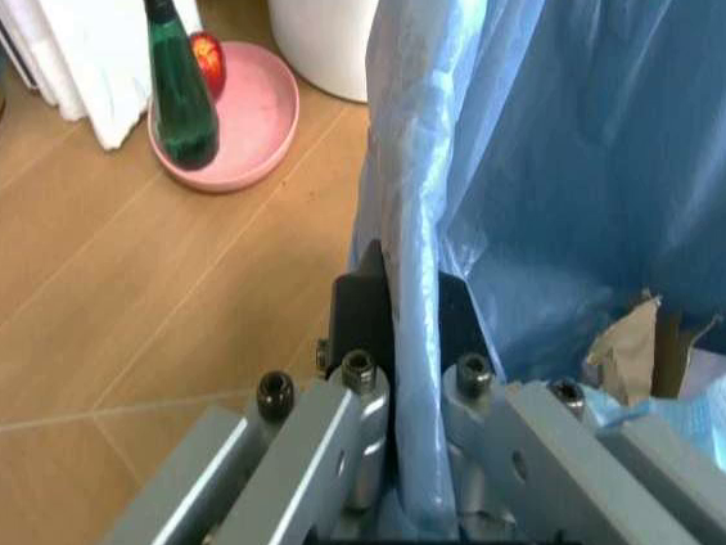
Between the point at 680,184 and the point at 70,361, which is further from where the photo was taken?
the point at 70,361

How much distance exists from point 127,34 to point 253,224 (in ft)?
0.770

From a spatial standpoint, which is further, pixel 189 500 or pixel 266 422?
pixel 266 422

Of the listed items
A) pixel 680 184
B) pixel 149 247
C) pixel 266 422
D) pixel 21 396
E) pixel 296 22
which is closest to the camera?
pixel 266 422

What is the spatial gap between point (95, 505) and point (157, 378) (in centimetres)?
10.6

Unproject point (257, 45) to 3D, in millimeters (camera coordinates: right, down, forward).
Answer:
(-162, -261, 625)

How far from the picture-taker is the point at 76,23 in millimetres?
460

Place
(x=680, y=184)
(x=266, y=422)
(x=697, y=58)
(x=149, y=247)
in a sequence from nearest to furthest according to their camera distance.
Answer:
(x=266, y=422) → (x=697, y=58) → (x=680, y=184) → (x=149, y=247)

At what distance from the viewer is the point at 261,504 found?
0.065 m

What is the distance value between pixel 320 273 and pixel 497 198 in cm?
31.4

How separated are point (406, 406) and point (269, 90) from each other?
592 millimetres

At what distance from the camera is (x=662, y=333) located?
22.9 cm

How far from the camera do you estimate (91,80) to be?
0.496 meters

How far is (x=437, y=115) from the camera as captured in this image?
0.104m

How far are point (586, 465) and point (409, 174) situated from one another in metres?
0.060

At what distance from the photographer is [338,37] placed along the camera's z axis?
0.570 metres

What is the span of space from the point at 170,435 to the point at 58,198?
0.295 metres

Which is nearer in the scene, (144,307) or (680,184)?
(680,184)

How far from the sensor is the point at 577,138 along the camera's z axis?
0.712 feet

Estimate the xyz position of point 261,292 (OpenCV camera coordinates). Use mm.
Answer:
(-125, 18, 508)

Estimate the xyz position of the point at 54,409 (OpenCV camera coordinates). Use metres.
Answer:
(-0.330, 0.110, 0.435)

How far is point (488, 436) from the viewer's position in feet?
0.284

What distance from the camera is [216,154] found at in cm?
57.1
